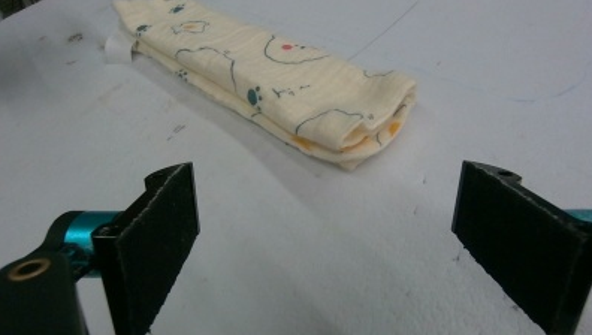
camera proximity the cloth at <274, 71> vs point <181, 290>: point <181, 290>
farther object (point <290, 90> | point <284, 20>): point <284, 20>
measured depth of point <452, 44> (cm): 23
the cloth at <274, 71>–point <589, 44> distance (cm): 20
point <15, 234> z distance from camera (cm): 20
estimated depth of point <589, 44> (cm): 21
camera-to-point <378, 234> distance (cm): 16
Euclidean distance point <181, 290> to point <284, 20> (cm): 24
